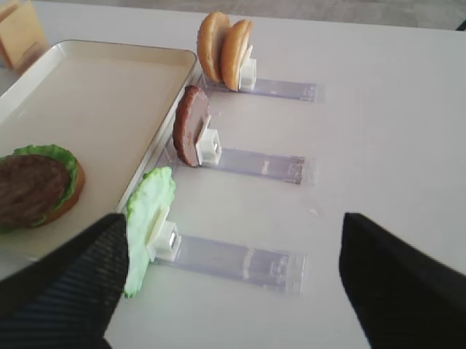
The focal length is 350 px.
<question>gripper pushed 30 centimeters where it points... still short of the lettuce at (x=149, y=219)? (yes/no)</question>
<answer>no</answer>
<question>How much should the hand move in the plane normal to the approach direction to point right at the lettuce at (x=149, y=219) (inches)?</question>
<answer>left 2.8 / down 3.5</answer>
